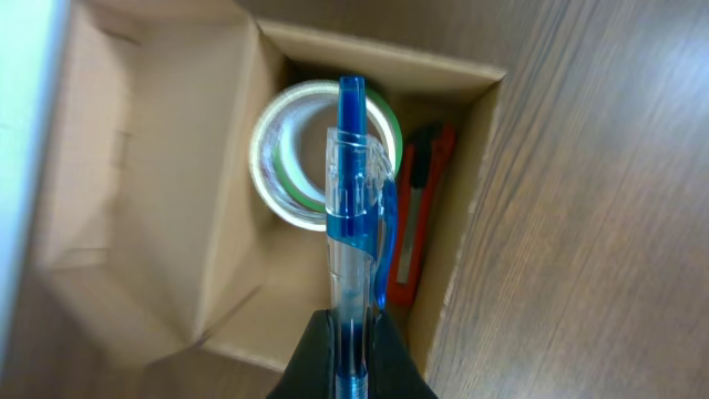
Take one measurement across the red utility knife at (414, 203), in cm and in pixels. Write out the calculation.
Real size ≈ 14.5 cm
Edges: (389, 300), (435, 124)
Size in pixels = √((435 − 389)² + (300 − 124)²) = 182 px
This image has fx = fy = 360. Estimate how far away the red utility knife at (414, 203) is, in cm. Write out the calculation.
Distance = focal length × real size / size in pixels = 360 × 14.5 / 182 = 28.7 cm
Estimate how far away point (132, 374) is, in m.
0.335
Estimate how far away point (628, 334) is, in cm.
28.5
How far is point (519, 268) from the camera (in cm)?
28.7
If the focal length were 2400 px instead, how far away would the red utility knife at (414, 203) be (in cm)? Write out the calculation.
Distance = focal length × real size / size in pixels = 2400 × 14.5 / 182 = 191.2 cm
